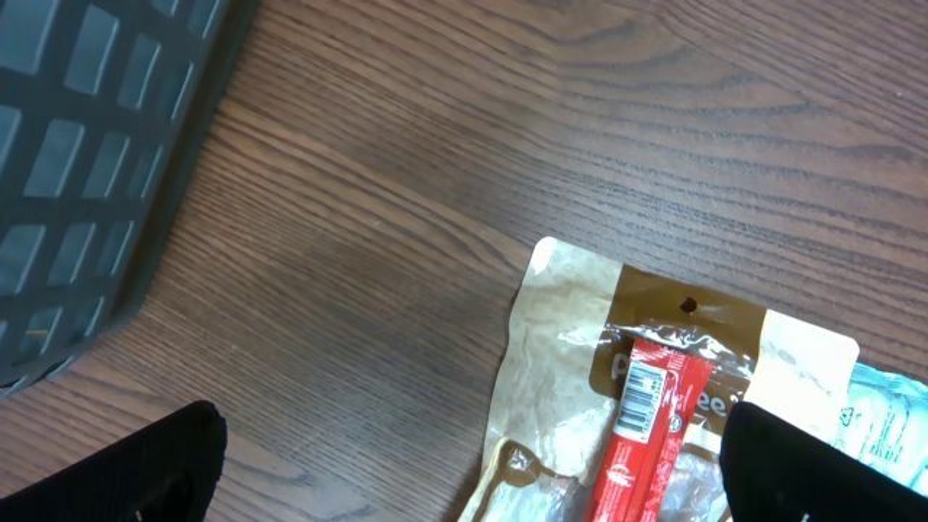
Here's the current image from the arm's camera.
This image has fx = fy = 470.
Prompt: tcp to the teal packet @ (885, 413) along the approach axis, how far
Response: About 9.3 centimeters along the axis.

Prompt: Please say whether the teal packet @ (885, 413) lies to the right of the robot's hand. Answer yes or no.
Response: yes

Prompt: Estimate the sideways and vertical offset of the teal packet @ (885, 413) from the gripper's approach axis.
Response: Move 19.5 centimeters right and 8.6 centimeters down.

